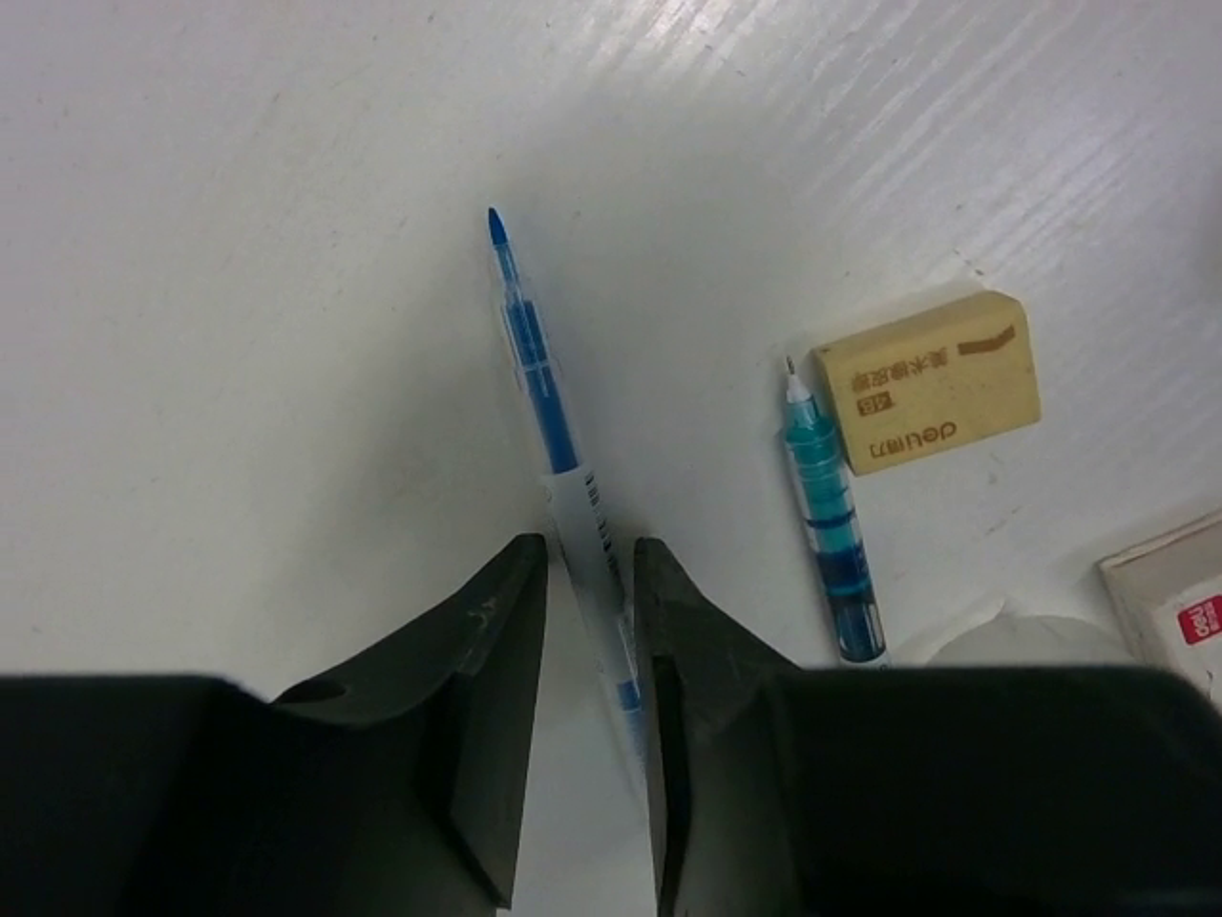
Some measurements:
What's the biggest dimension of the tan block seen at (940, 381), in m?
0.032 m
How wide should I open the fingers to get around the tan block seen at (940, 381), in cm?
2.3 cm
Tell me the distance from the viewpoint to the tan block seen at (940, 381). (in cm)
12.1 cm
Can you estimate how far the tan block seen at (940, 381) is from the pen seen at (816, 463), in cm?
2.5 cm
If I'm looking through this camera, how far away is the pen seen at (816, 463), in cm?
13.2 cm
